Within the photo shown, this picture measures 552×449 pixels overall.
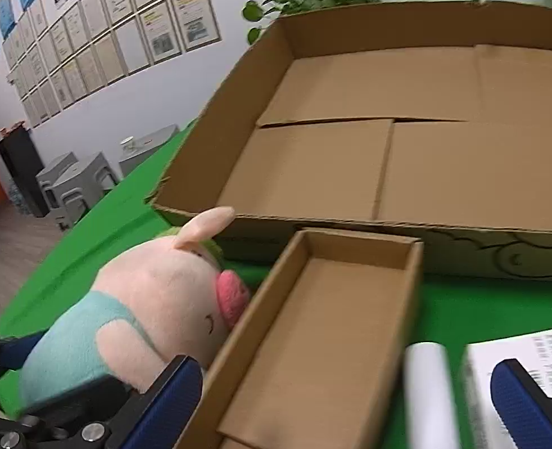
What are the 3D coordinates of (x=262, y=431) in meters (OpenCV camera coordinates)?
(-0.010, 0.099, 0.147)

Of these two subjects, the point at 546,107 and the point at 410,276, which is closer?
the point at 410,276

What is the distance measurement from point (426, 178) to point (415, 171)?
0.013 metres

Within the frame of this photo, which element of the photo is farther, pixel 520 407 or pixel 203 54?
pixel 203 54

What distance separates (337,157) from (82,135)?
2.463 m

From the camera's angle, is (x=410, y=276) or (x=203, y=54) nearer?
(x=410, y=276)

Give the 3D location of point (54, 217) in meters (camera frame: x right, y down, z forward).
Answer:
(-1.829, -0.100, 2.419)

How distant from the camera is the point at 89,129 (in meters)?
2.122

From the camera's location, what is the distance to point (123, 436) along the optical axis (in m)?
0.066

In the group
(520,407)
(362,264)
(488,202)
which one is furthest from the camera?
(488,202)

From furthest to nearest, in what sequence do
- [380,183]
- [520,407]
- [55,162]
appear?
[55,162]
[380,183]
[520,407]

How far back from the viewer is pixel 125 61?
5.391 ft

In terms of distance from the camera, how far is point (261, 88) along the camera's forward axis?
42.0cm

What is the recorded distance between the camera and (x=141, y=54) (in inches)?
62.05

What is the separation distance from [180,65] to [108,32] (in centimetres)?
57.3

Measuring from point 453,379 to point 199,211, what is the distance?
0.856 ft

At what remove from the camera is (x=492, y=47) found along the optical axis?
33.8cm

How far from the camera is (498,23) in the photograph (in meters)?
0.311

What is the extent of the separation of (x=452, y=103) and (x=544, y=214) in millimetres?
160

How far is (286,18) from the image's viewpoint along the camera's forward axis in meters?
0.431

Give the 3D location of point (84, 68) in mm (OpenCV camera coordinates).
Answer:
(-1265, -990, 1806)

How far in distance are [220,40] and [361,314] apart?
1.495m

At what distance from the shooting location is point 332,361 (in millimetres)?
165
